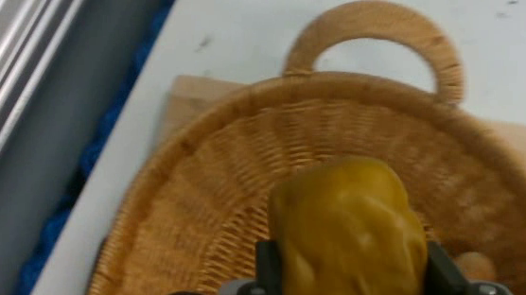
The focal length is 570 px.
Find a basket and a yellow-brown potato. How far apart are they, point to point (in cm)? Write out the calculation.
Basket: at (185, 223), depth ≈ 37.8 cm
Yellow-brown potato: at (352, 251), depth ≈ 15.7 cm
Offset in the image plane ≈ 7.3 cm
Depth offset = 37.8 − 15.7 = 22.1 cm
Total distance = √(offset in the image plane² + depth offset²) = √(7.3² + 22.1²) = 23.3 cm
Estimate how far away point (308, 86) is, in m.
0.362
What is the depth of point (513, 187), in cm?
34.6
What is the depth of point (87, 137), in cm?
67.4
